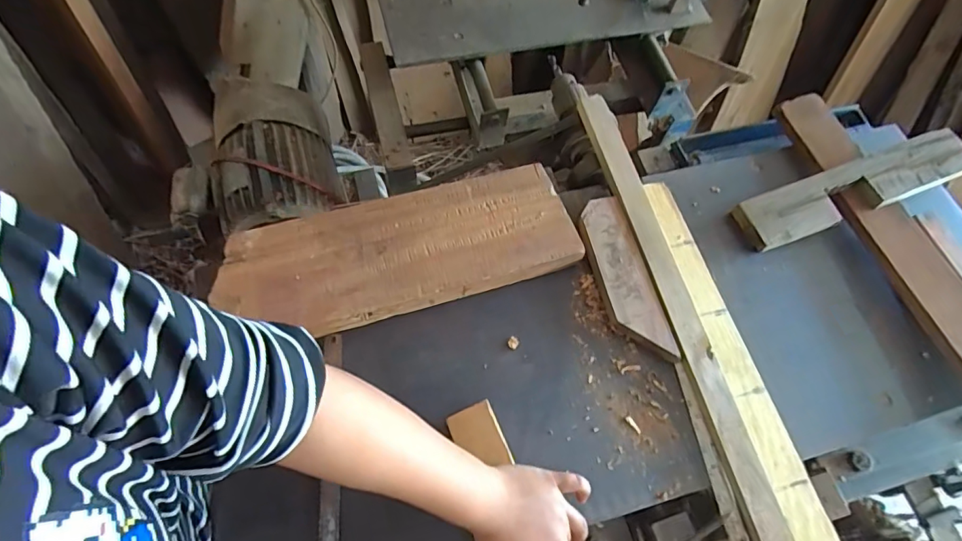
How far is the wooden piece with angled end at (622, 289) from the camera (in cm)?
62.3
